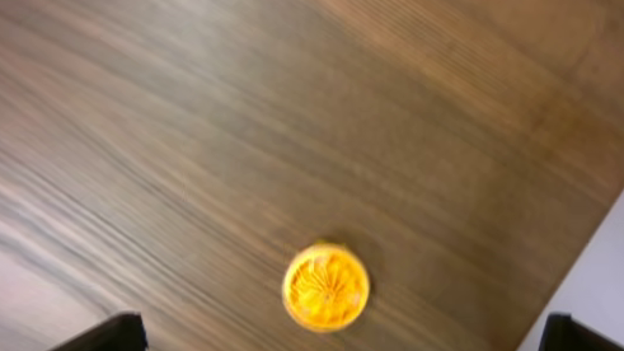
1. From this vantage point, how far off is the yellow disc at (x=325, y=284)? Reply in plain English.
Measured from the camera, the yellow disc at (x=325, y=284) is 24.6cm away.
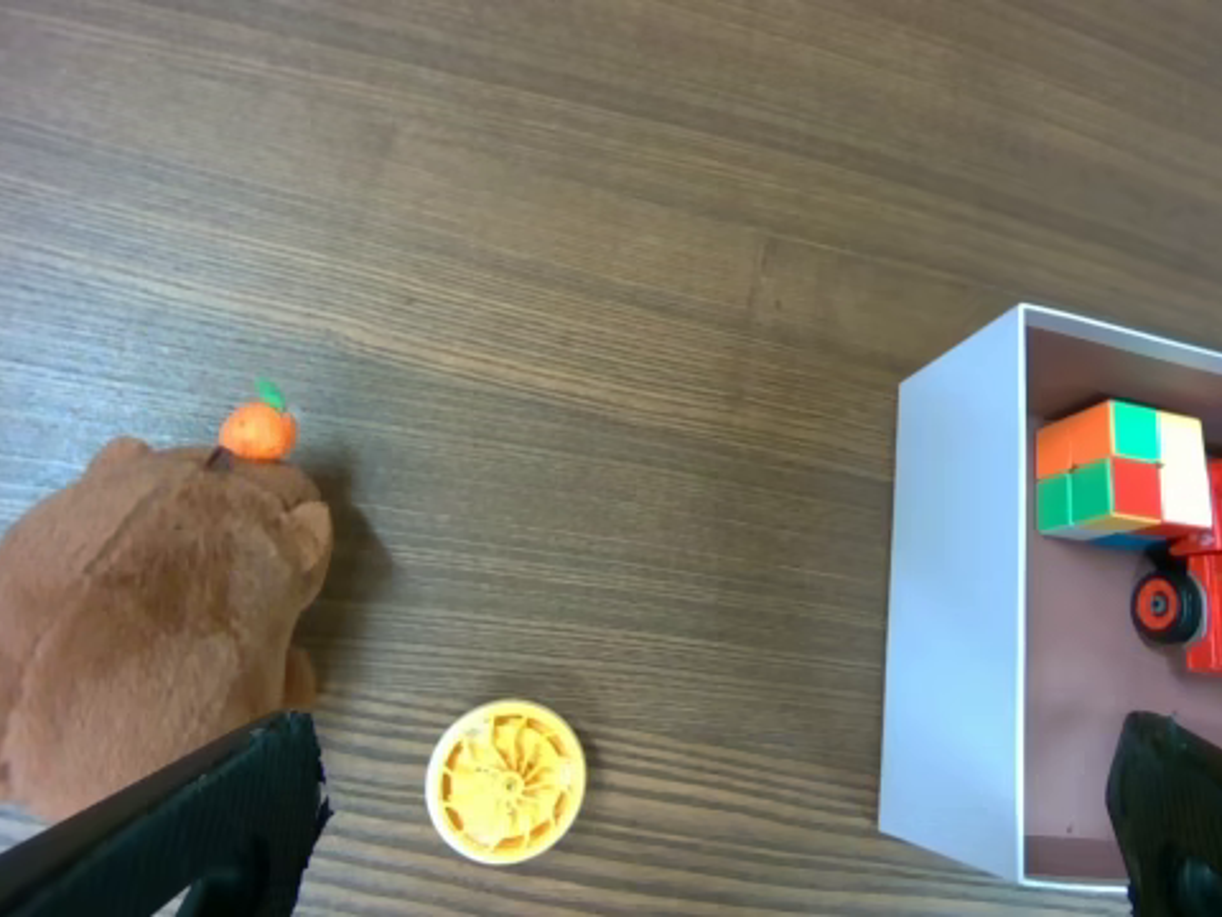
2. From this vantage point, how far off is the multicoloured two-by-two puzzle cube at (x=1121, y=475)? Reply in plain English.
Measured from the camera, the multicoloured two-by-two puzzle cube at (x=1121, y=475) is 33.5cm away.
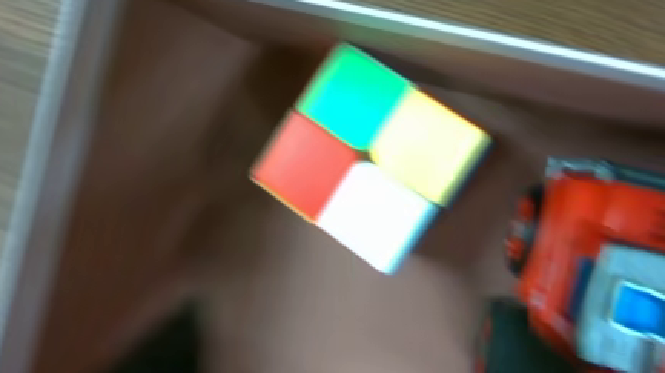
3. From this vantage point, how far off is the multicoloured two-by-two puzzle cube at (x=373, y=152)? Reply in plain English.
Measured from the camera, the multicoloured two-by-two puzzle cube at (x=373, y=152) is 14.5cm away.
